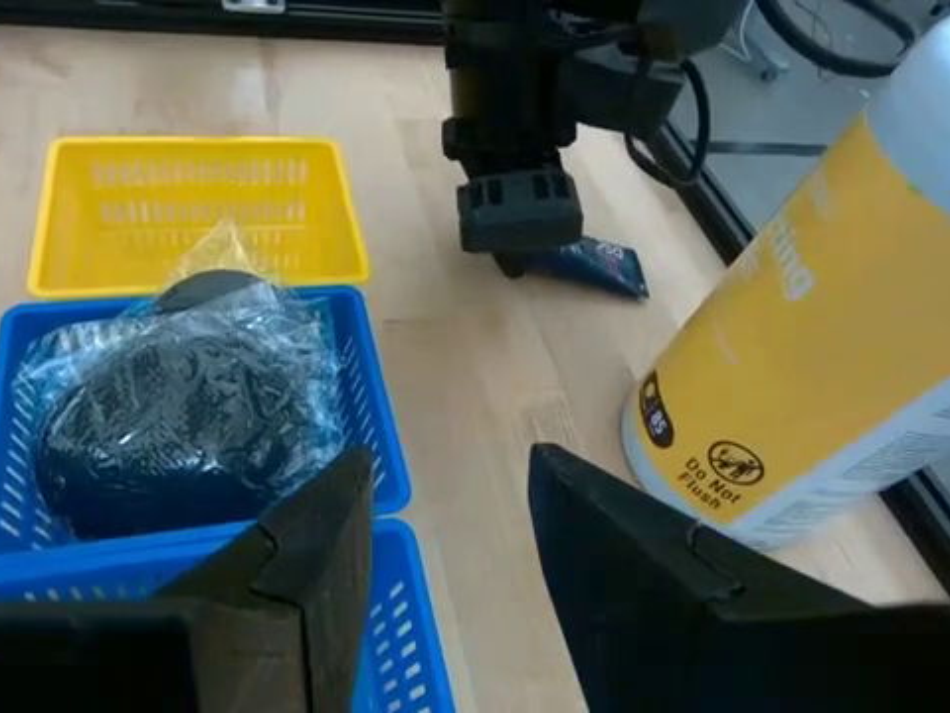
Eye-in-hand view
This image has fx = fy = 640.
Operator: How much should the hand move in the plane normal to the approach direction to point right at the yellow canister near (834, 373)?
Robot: right 14.7 cm and down 2.7 cm
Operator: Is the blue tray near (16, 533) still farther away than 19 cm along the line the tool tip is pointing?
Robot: no
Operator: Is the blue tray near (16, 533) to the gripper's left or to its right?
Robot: left
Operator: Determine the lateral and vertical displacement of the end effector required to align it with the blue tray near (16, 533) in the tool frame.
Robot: left 14.4 cm and down 8.3 cm
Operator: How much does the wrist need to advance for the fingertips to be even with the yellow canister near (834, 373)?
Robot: approx. 11.3 cm
